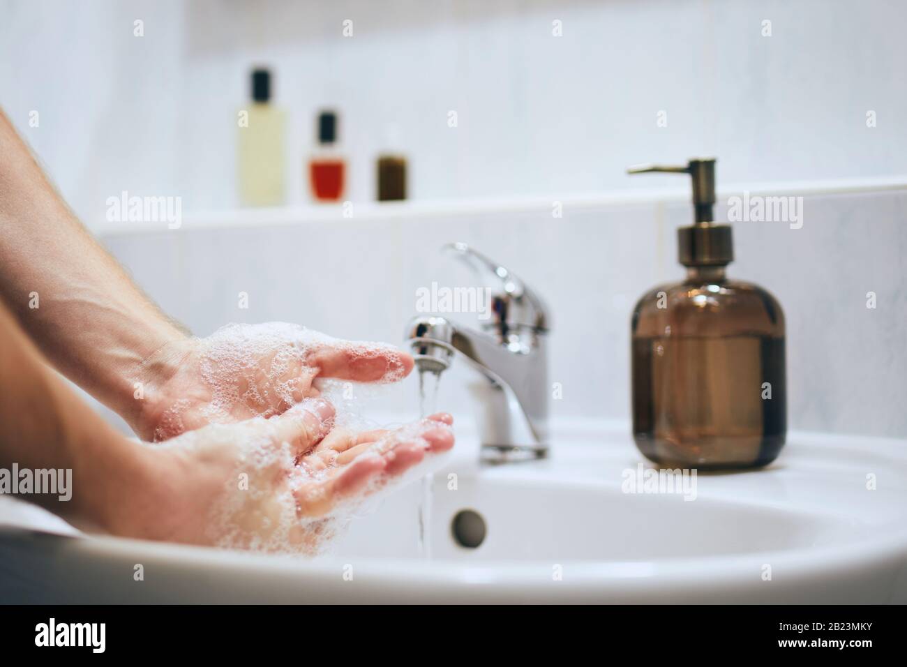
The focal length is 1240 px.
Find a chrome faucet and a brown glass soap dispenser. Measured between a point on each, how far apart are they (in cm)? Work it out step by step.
Chrome faucet: pixel (496, 361), depth ≈ 77.6 cm
Brown glass soap dispenser: pixel (707, 354), depth ≈ 72.0 cm
Gap across the image ≈ 12.1 cm
Depth gap = 77.6 − 72.0 = 5.6 cm
Straight-line distance = √(gap across the image² + depth gap²) = √(12.1² + 5.6²) = 13.3 cm
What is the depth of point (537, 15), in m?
0.92
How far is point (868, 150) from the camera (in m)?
0.81
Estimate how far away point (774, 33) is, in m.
0.85
